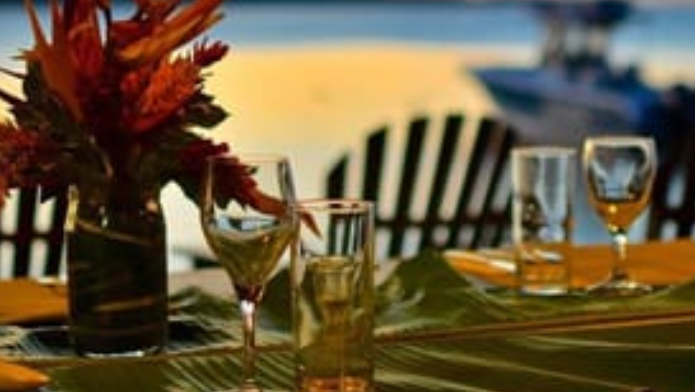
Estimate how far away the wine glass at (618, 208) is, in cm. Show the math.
Edge pixels: (619, 135), (618, 291)
Physical size ≈ 19.2 cm
Apparent size = sqrt((619 - 618)^2 + (291 - 135)^2) = 156 px
Focal length ≈ 1830 px
Distance = focal length * physical size / apparent size = 1830 * 19.2 / 156 = 225.2 cm
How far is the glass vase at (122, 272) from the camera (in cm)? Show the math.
Edge pixels: (115, 205), (114, 356)
Physical size ≈ 15.4 cm
Apparent size = sqrt((115 - 114)^2 + (356 - 205)^2) = 151 px
Distance = focal length * physical size / apparent size = 1830 * 15.4 / 151 = 186.6 cm
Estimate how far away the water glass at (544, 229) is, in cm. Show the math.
Edge pixels: (543, 146), (543, 295)
Physical size ≈ 18.2 cm
Apparent size = 295 - 146 = 149 px
Distance = focal length * physical size / apparent size = 1830 * 18.2 / 149 = 223.5 cm
